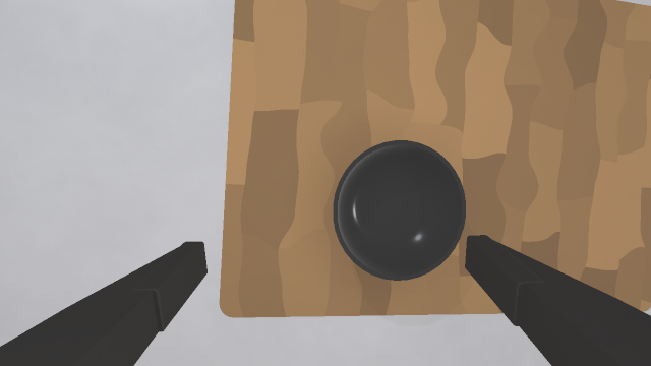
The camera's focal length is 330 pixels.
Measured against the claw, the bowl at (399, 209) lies right.
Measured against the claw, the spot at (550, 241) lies right.
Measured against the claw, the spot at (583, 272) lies right.
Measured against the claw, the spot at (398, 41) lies right.
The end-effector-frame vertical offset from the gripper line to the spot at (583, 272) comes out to 8 centimeters down.
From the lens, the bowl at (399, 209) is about 24 centimeters away.
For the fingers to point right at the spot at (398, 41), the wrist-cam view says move up.
